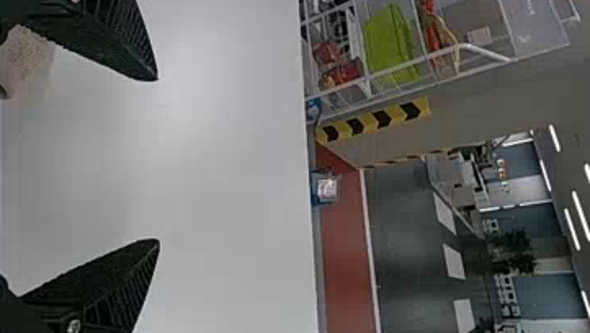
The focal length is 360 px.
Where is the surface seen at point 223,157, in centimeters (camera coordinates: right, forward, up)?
(-8.2, 40.3, 1.0)

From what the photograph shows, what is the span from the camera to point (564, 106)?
2.244 m

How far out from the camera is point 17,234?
0.719 ft

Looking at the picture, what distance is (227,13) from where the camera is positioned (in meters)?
0.474

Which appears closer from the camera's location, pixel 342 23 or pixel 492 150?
pixel 342 23

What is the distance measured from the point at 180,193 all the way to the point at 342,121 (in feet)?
7.139

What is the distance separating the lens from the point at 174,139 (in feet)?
1.137

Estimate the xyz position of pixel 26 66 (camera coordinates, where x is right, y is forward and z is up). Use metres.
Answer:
(-0.160, 0.209, 0.060)

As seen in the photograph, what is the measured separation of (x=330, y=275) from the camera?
2.758 meters

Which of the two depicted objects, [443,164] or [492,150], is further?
[492,150]

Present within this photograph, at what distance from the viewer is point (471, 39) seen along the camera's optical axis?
2.149 metres

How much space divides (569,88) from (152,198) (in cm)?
251.6

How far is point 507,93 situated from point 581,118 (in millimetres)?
749

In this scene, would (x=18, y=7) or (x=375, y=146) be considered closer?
(x=18, y=7)

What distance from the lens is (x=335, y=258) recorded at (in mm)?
2815

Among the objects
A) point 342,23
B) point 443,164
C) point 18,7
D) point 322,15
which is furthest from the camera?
point 443,164

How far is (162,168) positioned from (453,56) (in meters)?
1.557

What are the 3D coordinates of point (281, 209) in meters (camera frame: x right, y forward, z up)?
(-0.018, 0.483, -0.058)

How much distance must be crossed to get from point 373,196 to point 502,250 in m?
8.684

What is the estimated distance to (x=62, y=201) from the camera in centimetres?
24.6

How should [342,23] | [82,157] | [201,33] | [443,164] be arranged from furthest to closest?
[443,164], [342,23], [201,33], [82,157]

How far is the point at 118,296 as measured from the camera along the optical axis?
0.154 meters

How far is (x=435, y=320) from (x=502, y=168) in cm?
657.2
